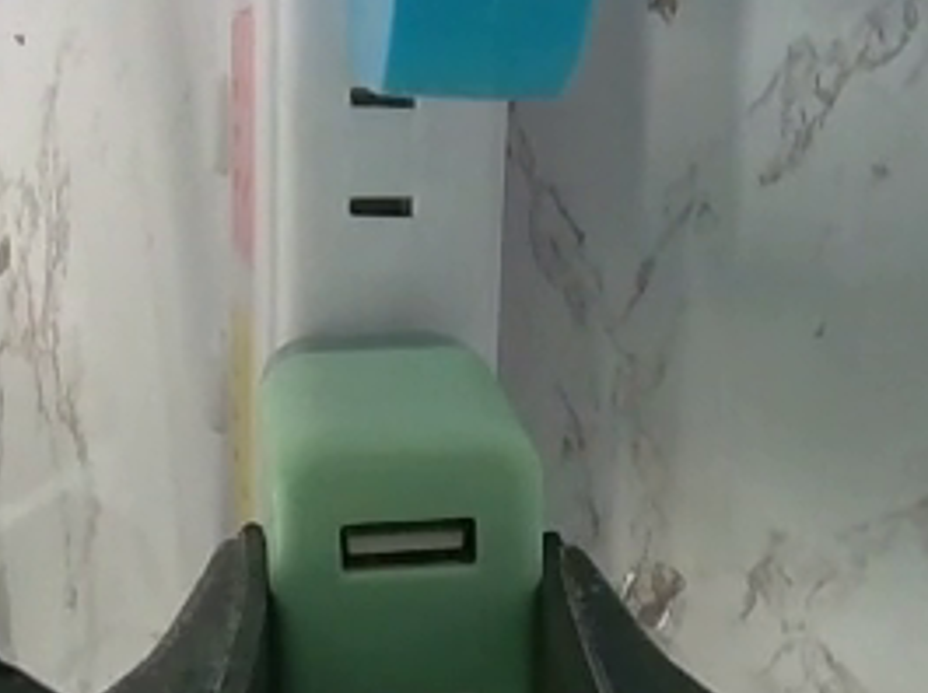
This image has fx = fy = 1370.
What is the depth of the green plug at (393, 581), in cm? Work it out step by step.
Physical size ≈ 2.4 cm
Endpoints: (275, 588), (538, 573)
Size in pixels = √((538 − 275)² + (588 − 573)²) = 263 px
Distance from the camera = focal length × physical size / size in pixels = 1370 × 2.4 / 263 = 12.5 cm
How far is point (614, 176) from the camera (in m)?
0.195
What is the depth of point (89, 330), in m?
0.363
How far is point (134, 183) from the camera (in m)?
0.330
